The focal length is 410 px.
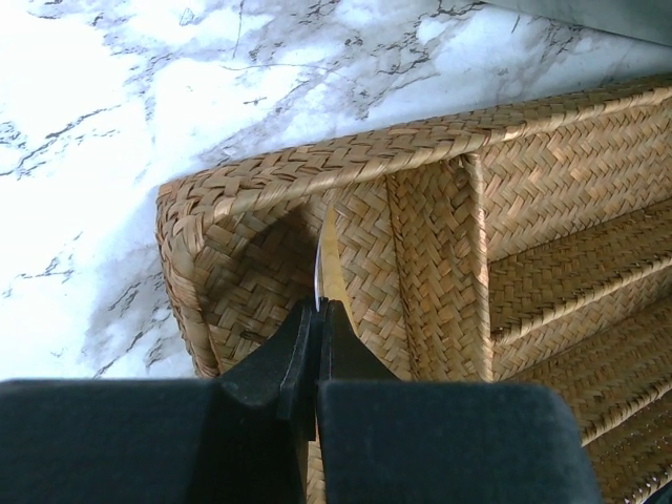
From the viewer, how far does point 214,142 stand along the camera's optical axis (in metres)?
0.16

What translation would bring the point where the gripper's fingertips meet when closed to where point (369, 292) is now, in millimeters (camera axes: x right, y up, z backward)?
(21, 1, -55)

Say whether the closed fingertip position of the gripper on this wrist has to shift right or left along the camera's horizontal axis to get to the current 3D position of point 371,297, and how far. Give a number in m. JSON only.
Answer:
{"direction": "right", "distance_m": 0.022}

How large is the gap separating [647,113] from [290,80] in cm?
23.2

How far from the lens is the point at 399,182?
0.18 m

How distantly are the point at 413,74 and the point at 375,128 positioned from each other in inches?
1.20

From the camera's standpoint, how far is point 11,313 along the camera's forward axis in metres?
0.14

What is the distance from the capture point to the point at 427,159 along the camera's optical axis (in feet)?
0.42

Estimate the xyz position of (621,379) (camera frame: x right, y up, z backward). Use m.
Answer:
(0.173, -0.075, -0.251)

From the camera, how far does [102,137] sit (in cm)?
14.2

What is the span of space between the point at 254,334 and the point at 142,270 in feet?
0.18

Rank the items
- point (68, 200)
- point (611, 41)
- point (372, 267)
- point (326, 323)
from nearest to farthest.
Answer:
point (326, 323)
point (68, 200)
point (372, 267)
point (611, 41)

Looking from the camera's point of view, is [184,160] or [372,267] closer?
[184,160]

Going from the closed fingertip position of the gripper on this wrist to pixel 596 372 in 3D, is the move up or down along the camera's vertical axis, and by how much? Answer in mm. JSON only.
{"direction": "down", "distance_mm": 54}

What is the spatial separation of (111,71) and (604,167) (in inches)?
10.50

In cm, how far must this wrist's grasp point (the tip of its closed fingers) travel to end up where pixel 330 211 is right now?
4.7

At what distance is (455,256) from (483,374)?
0.05m

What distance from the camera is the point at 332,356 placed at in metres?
0.09

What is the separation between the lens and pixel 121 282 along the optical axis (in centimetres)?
15.7

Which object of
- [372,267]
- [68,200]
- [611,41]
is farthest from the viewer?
[611,41]

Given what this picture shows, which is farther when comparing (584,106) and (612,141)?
(612,141)

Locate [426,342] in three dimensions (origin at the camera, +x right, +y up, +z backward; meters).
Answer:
(0.042, -0.041, -0.196)

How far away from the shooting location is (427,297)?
0.605 feet

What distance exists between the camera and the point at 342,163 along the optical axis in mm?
124

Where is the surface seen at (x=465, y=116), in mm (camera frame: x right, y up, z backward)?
(53, 59, -171)

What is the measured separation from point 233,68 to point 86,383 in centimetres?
14.6

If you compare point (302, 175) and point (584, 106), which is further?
point (584, 106)
